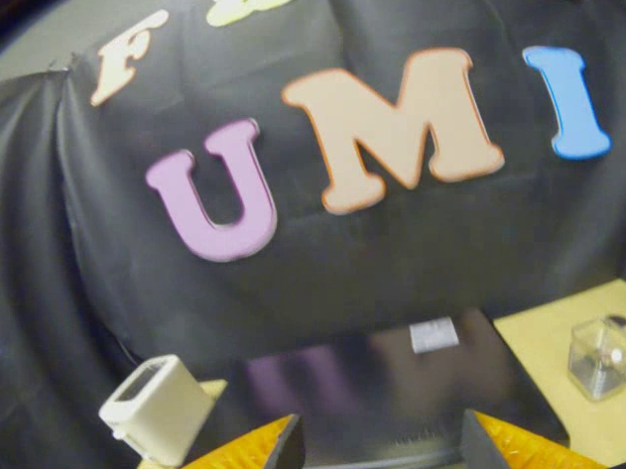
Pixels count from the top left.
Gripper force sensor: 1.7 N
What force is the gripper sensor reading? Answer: The gripper force sensor reads 1.7 N.
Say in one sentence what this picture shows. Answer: A gripper faces a yellow surface holding a few objects, with a black cloth covered in big colored letters behind them.
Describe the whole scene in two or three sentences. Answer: Large colorful letters, including a purple U, a tan M and a blue I, are fixed to a black cloth backdrop. In front of it are a small white toaster, a glossy dark object with a white label, and a clear container on a yellow surface. Two orange-yellow gripper fingers with dark tips reach in from the bottom edge.
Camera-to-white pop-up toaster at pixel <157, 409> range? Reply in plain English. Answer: Around 43.4 cm.
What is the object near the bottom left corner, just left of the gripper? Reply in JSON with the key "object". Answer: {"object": "white toaster"}
